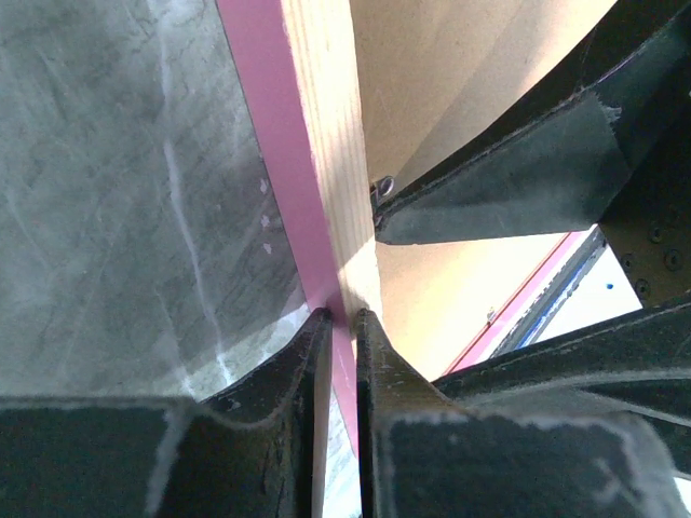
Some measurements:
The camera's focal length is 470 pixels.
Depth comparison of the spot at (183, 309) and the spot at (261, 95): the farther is the spot at (183, 309).
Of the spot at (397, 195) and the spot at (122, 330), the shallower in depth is the spot at (122, 330).
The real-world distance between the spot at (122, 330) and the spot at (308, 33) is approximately 0.076 m.
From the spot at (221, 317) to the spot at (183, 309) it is 0.014 m.
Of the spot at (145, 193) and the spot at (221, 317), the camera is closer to the spot at (145, 193).
